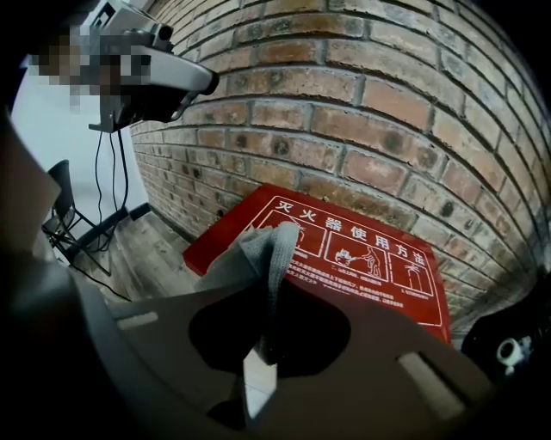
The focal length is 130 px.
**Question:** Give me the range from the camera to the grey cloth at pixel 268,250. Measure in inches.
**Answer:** 4.4 in.

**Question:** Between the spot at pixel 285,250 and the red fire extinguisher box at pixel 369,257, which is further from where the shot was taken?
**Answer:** The red fire extinguisher box at pixel 369,257.

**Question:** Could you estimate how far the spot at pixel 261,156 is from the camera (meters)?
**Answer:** 0.260 m.

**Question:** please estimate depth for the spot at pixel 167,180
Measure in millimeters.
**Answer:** 509 mm.

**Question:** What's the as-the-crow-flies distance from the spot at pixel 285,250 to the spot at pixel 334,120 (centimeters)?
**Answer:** 21.0 cm.

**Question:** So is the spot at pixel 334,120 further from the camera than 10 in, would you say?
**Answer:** Nope.

